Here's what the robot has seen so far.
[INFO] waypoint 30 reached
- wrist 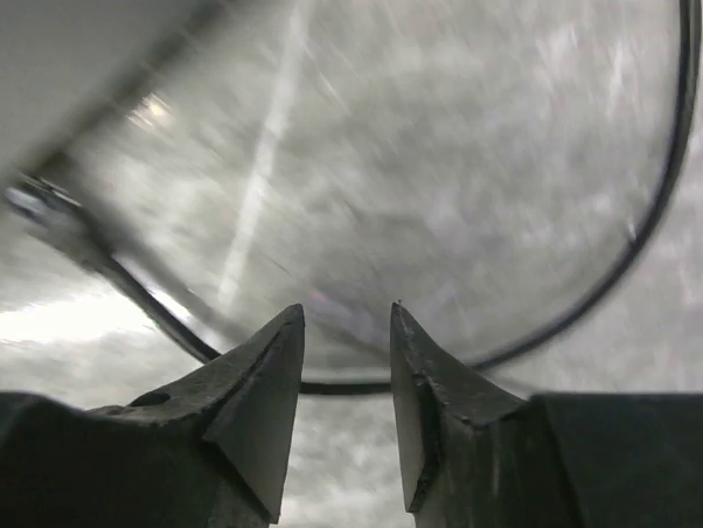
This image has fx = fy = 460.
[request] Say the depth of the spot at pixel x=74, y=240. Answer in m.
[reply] 0.144 metres
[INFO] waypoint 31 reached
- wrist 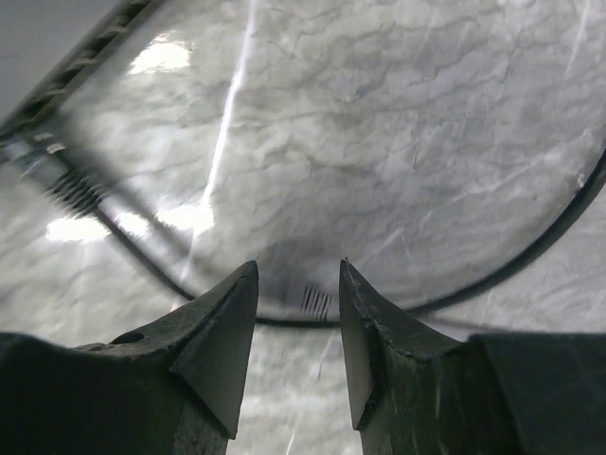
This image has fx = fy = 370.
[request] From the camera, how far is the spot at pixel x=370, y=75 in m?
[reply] 0.140 metres
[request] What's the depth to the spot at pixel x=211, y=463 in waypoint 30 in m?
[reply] 0.065 metres
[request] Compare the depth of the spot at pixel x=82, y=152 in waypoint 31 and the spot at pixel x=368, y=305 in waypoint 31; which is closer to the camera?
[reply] the spot at pixel x=368, y=305 in waypoint 31
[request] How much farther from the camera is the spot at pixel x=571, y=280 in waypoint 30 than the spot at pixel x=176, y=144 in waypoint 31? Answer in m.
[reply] 0.053 metres
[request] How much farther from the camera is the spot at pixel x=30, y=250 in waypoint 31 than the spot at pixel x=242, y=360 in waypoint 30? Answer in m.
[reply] 0.053 metres
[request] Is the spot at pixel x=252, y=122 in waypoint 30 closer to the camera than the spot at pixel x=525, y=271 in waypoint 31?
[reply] yes
